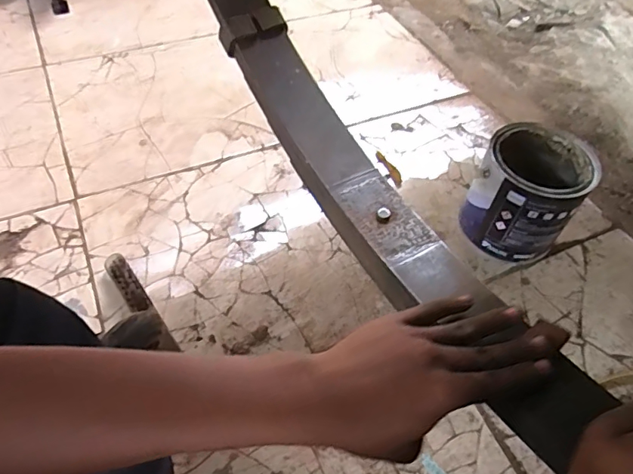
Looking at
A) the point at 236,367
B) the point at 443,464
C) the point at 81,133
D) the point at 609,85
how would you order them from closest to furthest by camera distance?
the point at 236,367, the point at 443,464, the point at 81,133, the point at 609,85

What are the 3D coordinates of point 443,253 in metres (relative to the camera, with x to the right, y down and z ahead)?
(0.115, 0.015, 0.436)

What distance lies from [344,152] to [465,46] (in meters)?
0.730

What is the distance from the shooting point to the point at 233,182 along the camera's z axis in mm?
805

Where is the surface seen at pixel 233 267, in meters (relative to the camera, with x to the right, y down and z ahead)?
(-0.123, 0.045, 0.708)

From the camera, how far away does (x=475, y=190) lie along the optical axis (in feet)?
2.333

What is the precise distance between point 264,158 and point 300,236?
18.0 cm

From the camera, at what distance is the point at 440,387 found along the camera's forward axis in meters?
0.319

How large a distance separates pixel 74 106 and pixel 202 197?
0.335m

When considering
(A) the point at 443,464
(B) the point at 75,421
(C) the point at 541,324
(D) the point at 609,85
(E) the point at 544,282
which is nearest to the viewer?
(B) the point at 75,421

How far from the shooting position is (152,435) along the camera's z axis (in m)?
0.287

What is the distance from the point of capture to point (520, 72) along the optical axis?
3.295 ft

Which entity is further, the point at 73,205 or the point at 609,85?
the point at 609,85

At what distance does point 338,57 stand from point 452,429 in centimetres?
76.5

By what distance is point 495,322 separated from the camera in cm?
36.7

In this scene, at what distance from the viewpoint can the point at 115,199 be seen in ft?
2.496

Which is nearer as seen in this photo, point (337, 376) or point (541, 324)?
point (337, 376)

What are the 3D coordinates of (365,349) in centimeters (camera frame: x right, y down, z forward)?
(3.4, 7.9, 33.6)

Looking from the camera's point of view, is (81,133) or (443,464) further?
(81,133)

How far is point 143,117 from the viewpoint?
34.51 inches

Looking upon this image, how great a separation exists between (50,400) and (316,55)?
0.904 meters

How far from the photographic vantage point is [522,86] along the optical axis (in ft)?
3.227

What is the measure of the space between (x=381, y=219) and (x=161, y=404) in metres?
0.255
